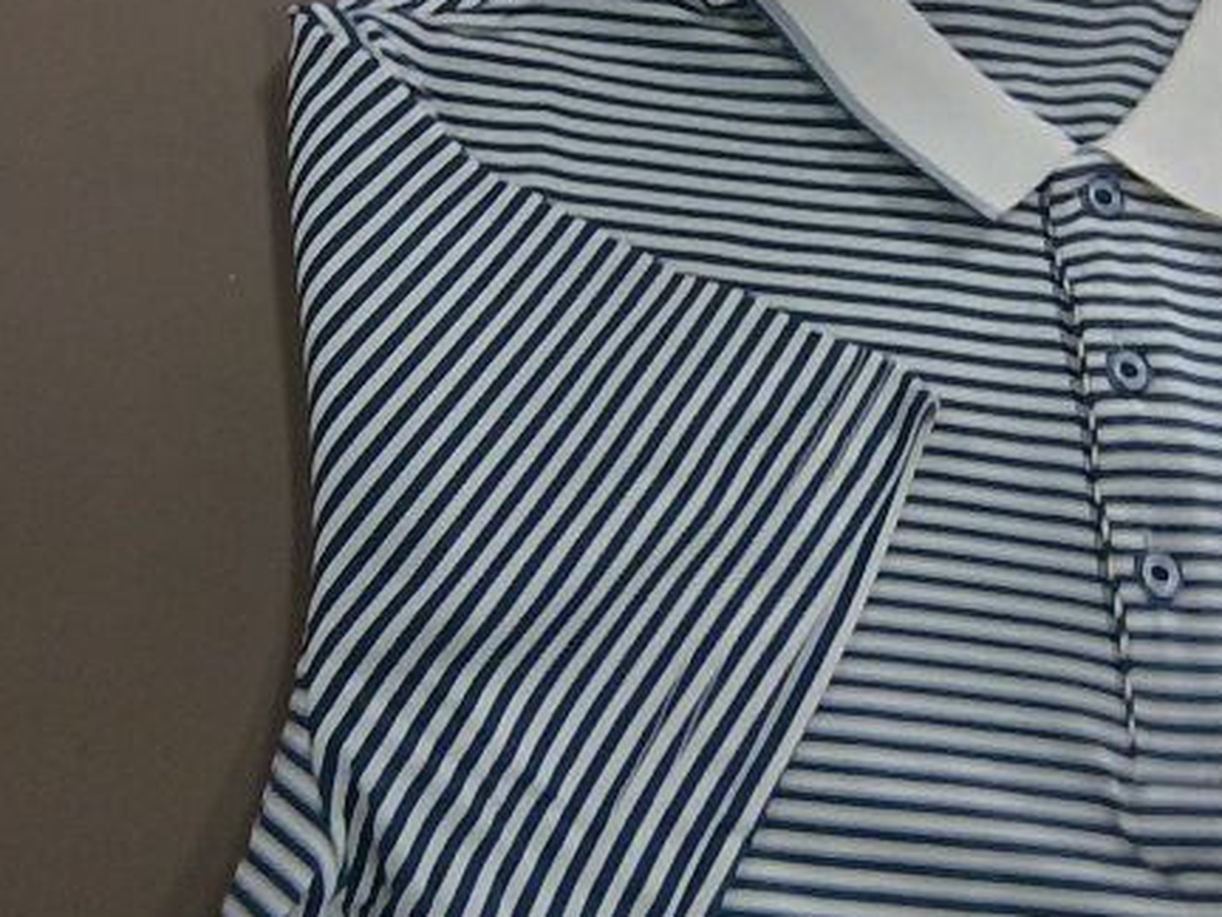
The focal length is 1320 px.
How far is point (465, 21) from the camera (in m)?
0.348
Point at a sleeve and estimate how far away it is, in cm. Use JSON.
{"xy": [609, 485], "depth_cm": 29.8}
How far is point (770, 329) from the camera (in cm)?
31.9
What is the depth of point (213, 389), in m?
0.301
